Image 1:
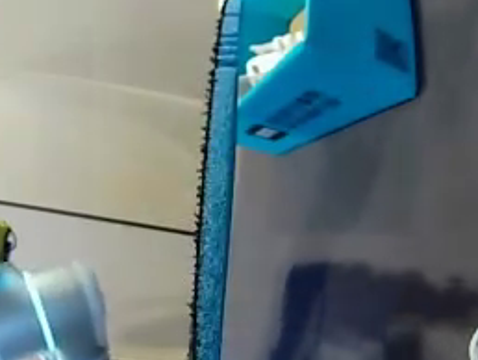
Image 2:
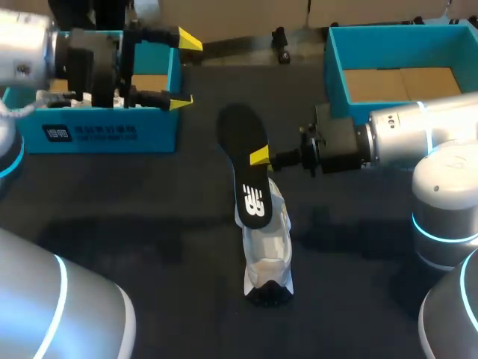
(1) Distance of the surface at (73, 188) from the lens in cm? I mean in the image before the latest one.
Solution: roughly 152.3 centimetres
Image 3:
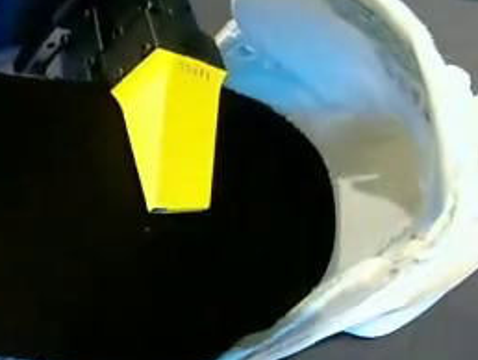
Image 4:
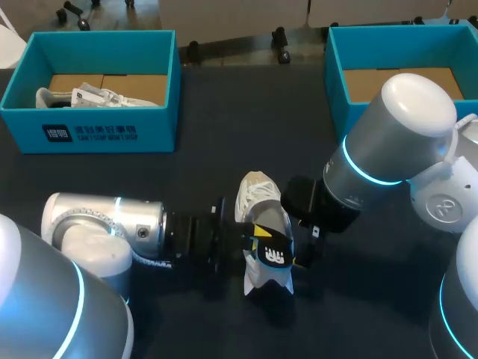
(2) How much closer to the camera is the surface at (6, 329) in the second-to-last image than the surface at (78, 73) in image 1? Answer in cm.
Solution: 162.6 centimetres
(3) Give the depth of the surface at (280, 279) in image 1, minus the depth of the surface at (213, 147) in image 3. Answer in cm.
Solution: 50.7 centimetres
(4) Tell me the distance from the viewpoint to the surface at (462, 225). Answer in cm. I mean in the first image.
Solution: roughly 29.7 centimetres
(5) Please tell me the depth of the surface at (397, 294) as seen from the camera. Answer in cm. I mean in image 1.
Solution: roughly 35.2 centimetres
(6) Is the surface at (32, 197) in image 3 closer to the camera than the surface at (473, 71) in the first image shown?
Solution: yes
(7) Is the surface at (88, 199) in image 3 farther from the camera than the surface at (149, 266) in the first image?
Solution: no
